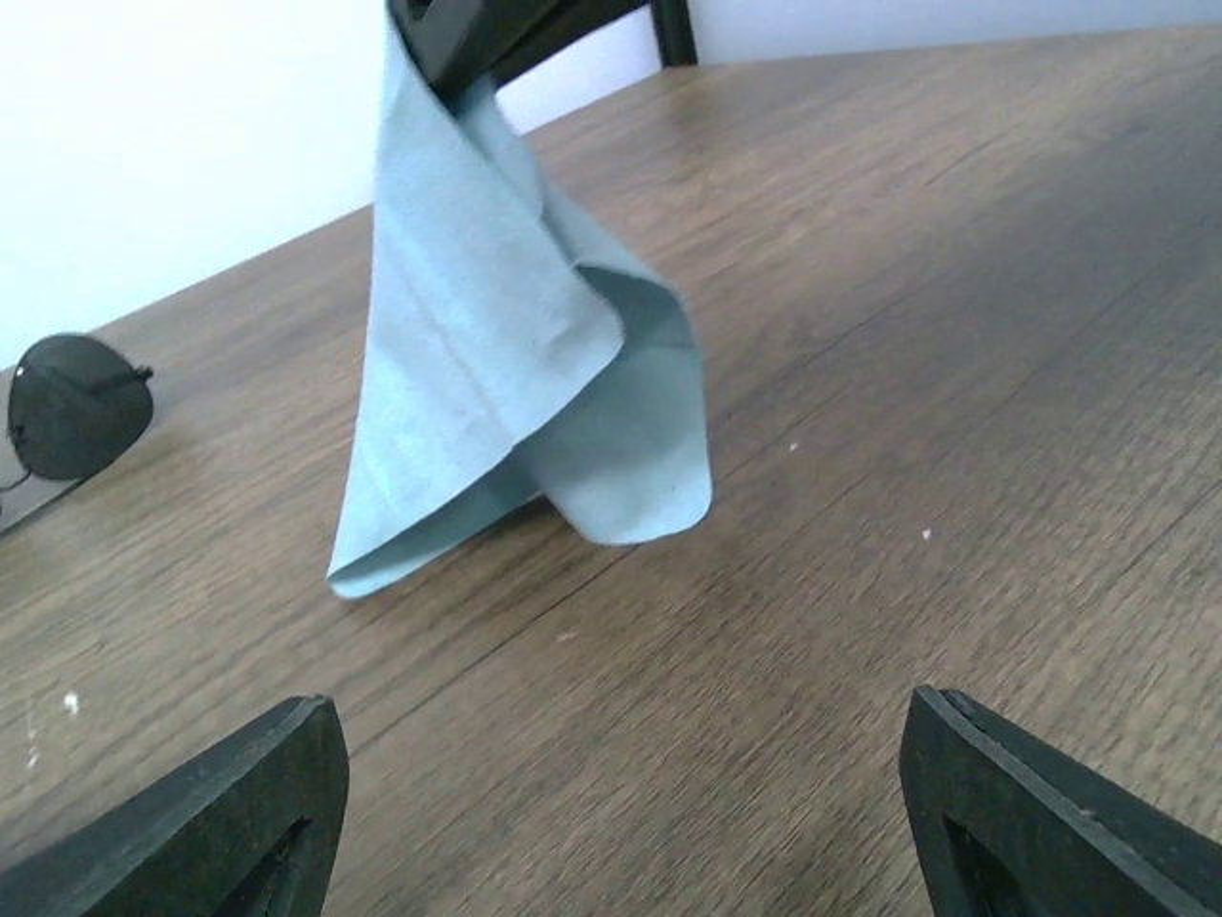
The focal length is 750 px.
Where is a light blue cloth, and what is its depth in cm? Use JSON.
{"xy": [531, 358], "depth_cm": 14.5}
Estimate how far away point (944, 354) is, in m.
0.23
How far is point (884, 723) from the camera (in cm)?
13.7
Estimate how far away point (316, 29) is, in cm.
59.7
